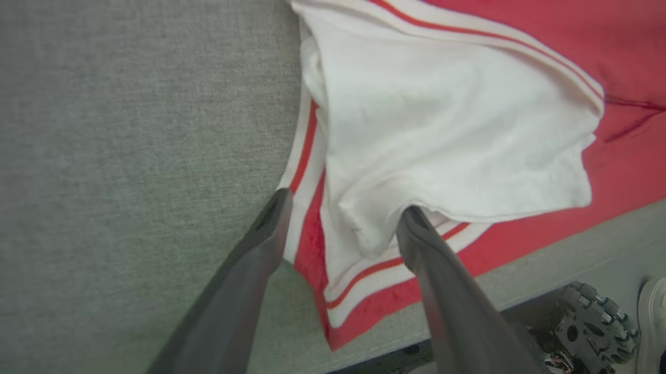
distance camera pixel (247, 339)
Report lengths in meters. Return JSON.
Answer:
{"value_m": 0.065}
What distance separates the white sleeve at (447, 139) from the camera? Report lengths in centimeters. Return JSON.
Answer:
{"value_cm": 10.4}
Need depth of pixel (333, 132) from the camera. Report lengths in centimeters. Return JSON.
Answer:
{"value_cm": 9.2}
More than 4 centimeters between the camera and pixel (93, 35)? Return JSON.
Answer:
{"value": true}
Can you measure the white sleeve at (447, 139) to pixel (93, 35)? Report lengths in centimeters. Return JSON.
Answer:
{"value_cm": 14.4}
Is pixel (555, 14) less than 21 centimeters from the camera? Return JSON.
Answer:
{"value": true}
